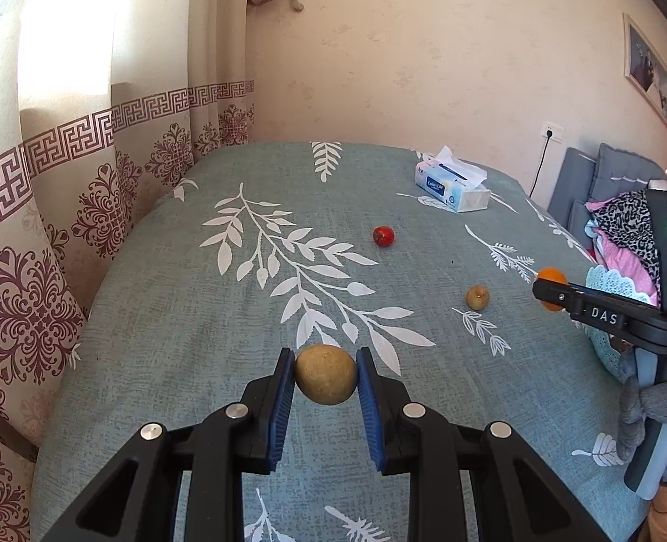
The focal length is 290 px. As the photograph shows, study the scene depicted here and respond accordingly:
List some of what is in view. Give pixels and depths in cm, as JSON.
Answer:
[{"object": "round yellow-brown fruit", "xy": [324, 374], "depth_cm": 11.0}, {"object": "tissue box", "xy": [450, 187], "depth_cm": 45.0}, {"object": "small red tomato", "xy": [383, 235], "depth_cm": 35.2}, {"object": "small brown fruit", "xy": [478, 296], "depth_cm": 27.9}]

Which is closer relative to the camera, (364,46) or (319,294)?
(319,294)

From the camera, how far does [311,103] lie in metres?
1.05

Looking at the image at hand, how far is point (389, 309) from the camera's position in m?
0.28

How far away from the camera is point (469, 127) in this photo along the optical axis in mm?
1131

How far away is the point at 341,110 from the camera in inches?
42.51

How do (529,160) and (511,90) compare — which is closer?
(511,90)

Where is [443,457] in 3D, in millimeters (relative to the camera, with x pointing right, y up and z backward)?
(28, -45, -56)

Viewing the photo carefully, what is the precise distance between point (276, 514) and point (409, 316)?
0.21 m

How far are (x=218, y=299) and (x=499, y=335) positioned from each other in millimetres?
290

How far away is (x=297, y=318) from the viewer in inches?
10.21

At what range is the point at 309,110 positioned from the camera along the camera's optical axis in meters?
1.07

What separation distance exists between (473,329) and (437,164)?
35.7cm

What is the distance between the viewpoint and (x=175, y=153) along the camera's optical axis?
48.5 centimetres

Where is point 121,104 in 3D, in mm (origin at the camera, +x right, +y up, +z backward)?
(-361, 294, -332)

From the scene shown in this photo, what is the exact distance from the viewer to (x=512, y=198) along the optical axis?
21.76 inches

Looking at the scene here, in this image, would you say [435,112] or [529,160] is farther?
[529,160]

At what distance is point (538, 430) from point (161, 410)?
30.5 cm
